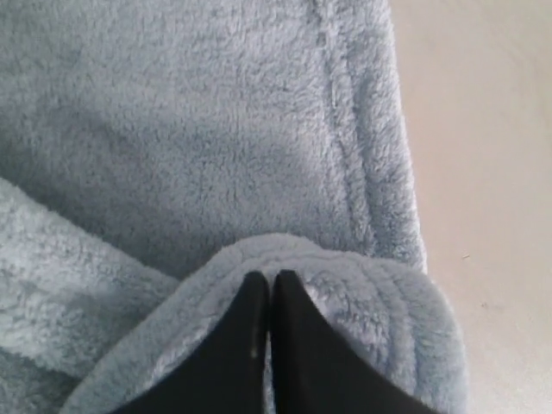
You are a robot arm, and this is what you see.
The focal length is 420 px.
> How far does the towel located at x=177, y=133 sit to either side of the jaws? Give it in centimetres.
Roughly 3.3 cm left for the towel located at x=177, y=133.
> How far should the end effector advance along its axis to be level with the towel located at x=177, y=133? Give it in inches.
Around 1.7 in forward.
